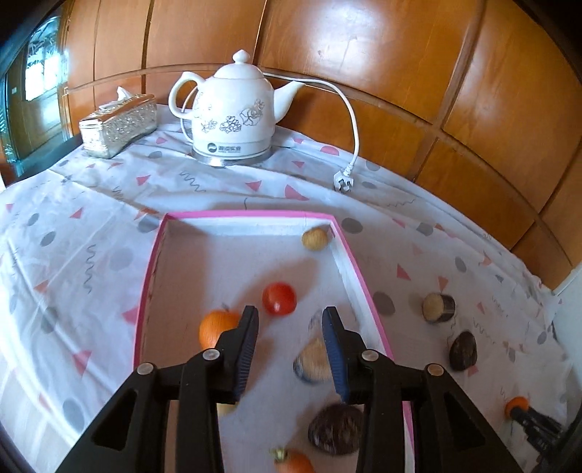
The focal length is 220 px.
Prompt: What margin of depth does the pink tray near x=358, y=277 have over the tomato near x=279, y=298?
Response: 2.7 centimeters.

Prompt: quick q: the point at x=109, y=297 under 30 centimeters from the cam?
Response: Yep.

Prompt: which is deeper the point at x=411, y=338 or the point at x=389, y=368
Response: The point at x=411, y=338.

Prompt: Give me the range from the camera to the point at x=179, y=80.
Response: 26.2 centimeters.

